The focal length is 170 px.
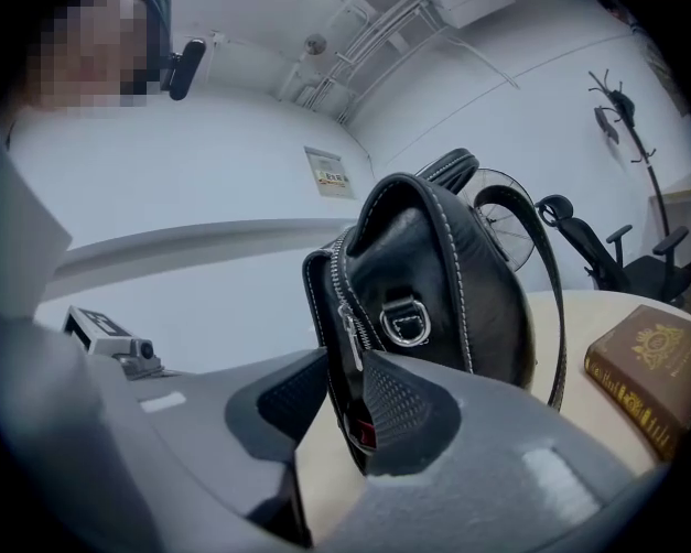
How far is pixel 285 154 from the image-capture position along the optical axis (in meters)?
1.039

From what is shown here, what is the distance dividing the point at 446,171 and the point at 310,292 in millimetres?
133

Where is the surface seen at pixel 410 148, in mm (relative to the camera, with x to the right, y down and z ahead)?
(650, -1273, 1343)

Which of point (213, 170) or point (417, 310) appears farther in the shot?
point (213, 170)

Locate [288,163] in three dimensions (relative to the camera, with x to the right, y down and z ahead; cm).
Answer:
(-41.9, -82.1, 103.7)

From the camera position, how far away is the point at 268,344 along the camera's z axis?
2.731 feet

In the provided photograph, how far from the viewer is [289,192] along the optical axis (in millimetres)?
992

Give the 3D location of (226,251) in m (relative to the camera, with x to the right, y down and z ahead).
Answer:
(-0.656, -0.133, 0.801)

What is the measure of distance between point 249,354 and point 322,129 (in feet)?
6.745

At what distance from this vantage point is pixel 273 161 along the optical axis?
3.158 feet

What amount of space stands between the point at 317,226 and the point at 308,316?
2.140ft

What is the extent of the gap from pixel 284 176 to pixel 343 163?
0.740 meters

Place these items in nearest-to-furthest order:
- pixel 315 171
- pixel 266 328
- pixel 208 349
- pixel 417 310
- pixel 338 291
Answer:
pixel 417 310, pixel 338 291, pixel 208 349, pixel 266 328, pixel 315 171

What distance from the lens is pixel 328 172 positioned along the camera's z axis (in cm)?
130.3

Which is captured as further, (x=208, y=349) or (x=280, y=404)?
(x=208, y=349)

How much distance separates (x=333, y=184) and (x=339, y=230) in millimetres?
405

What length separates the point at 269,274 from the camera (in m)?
0.935

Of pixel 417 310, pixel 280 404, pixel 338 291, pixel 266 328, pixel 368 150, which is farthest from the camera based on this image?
pixel 368 150

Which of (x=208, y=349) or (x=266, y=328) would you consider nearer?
(x=208, y=349)

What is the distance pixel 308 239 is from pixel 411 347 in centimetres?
115.2

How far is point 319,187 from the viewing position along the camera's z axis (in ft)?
3.887

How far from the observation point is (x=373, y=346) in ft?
0.376

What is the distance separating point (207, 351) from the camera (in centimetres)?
63.3
